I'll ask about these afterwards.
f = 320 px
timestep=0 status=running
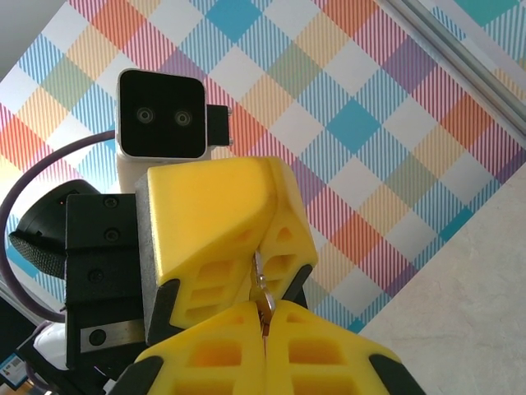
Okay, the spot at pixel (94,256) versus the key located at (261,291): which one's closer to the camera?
The key located at (261,291).
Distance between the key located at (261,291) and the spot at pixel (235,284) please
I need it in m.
0.010 meters.
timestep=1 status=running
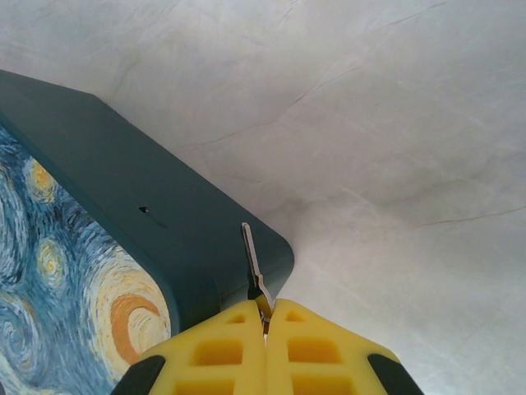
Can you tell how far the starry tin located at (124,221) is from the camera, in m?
0.081 meters.
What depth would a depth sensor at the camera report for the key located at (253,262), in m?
0.094 meters.
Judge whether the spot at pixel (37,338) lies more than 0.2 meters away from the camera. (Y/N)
N.
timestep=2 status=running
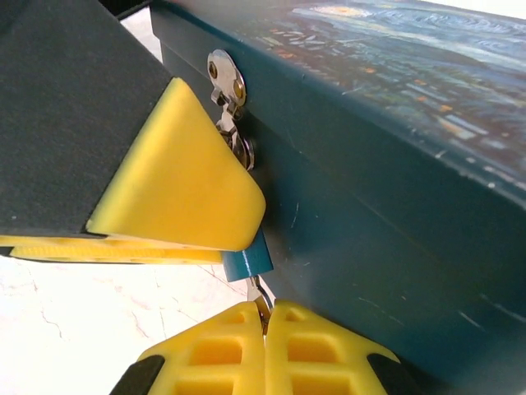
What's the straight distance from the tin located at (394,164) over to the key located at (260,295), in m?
0.057 meters.
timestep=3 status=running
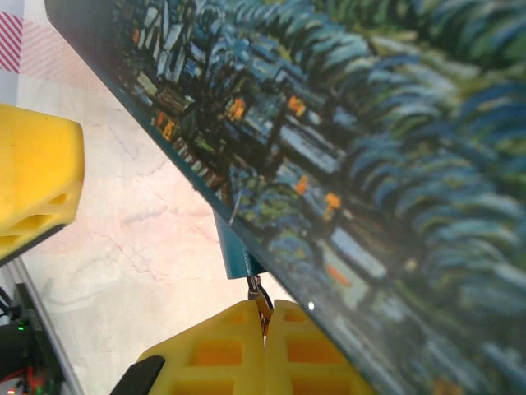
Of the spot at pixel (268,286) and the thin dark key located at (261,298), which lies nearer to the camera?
The thin dark key located at (261,298).
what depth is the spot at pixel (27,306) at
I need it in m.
0.402 meters.
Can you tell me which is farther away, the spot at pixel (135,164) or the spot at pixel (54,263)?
The spot at pixel (54,263).
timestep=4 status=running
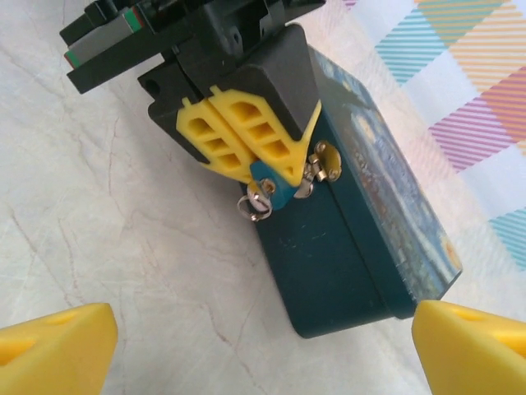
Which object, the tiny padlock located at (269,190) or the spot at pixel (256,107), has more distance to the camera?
The tiny padlock located at (269,190).
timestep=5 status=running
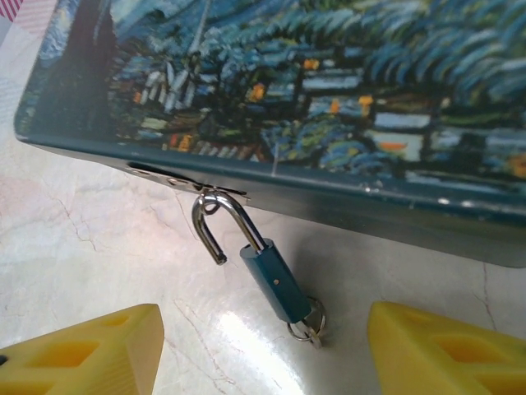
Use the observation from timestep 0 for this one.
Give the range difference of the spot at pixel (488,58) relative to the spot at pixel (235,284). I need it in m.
0.536 meters.
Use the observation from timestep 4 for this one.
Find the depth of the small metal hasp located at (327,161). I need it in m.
0.175 meters.
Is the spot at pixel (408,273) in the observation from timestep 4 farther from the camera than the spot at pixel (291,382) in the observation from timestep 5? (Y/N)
Y.
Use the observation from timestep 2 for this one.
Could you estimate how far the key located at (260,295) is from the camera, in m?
0.093 meters.
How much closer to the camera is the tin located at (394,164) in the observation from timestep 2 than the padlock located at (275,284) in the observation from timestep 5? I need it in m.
0.046 meters.
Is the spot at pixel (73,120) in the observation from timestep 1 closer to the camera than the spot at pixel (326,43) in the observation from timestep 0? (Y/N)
Y.
